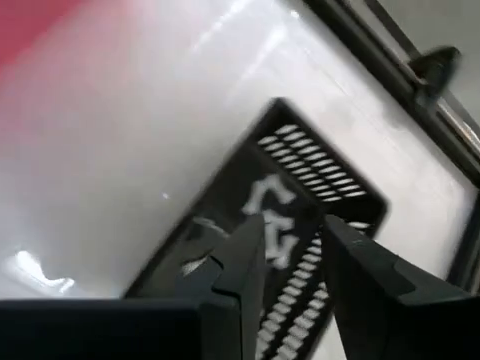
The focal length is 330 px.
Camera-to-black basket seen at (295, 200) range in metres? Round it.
0.25 m from the camera.
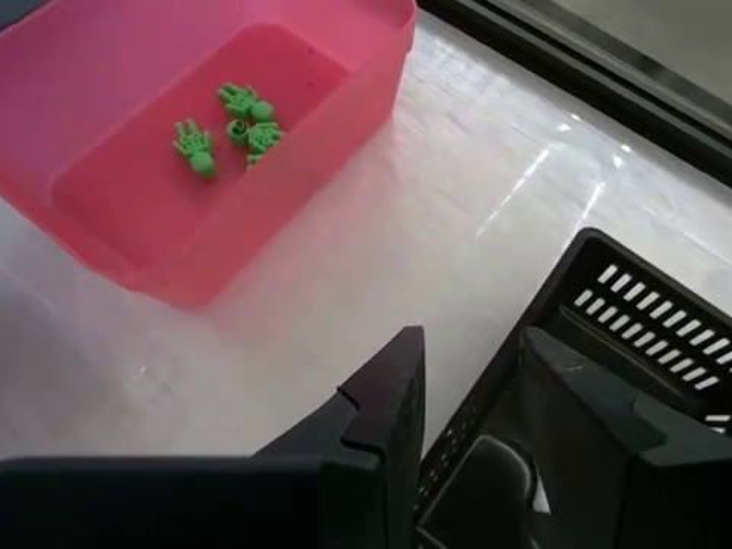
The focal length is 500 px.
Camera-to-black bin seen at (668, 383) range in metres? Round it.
0.24 m from the camera.
